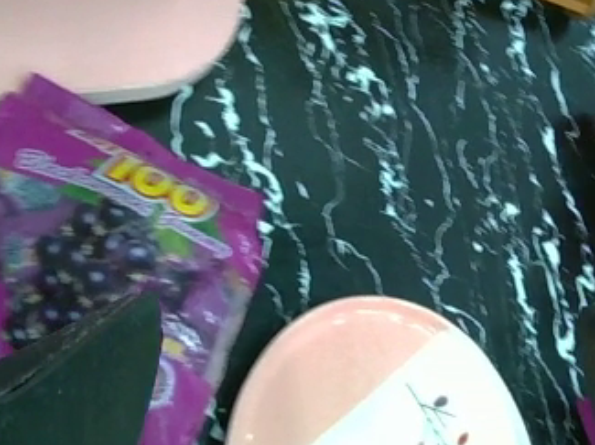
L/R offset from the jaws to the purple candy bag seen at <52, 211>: left 133 mm
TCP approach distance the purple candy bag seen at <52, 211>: 106 mm
